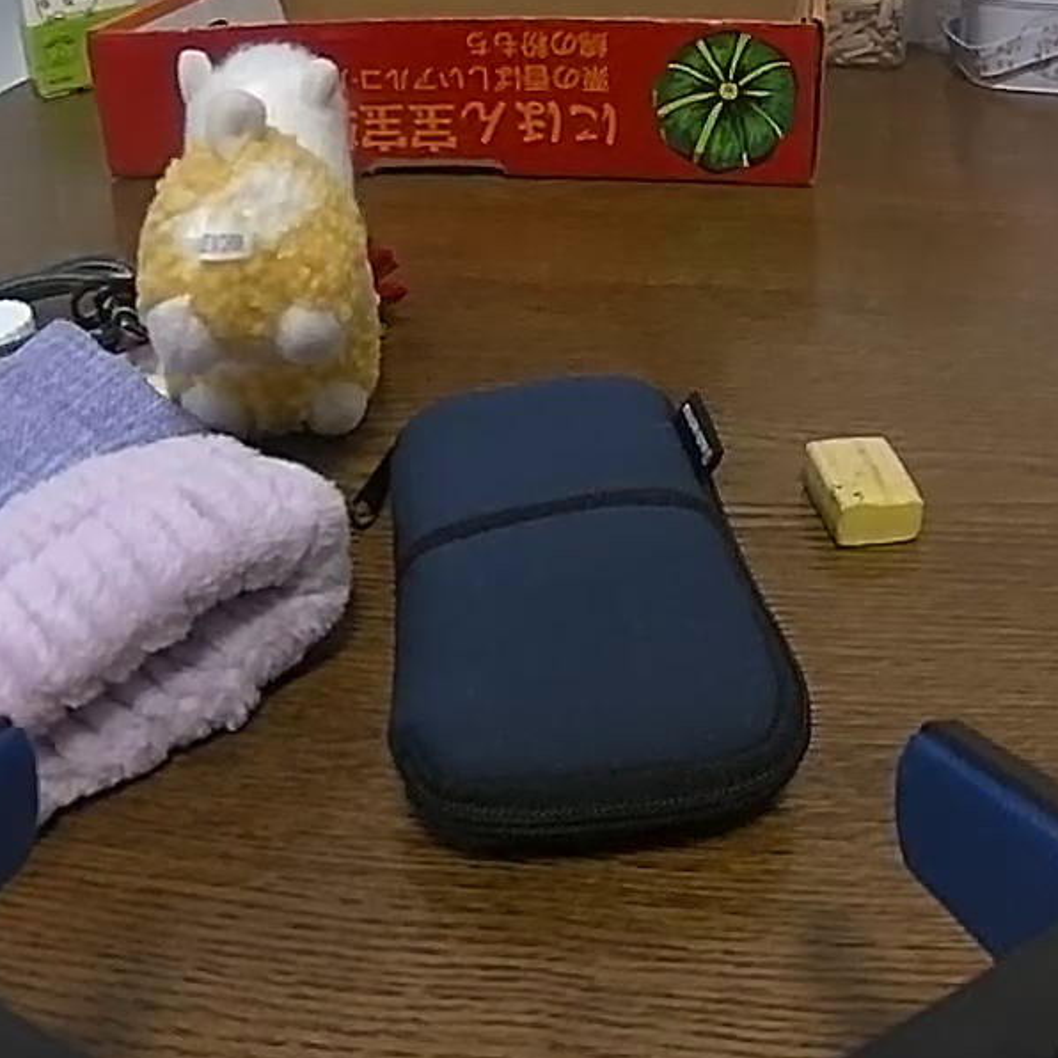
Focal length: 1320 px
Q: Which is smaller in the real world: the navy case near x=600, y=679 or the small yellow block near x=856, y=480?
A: the small yellow block
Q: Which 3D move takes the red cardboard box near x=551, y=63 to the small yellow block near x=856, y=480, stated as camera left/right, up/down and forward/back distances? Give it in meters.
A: 0.059 m to the right, 0.161 m down, 0.226 m back
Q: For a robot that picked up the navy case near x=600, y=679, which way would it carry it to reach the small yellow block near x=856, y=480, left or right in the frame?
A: right
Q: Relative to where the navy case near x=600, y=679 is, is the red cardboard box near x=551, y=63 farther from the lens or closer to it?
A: farther
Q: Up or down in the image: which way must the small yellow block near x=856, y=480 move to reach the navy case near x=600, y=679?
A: down
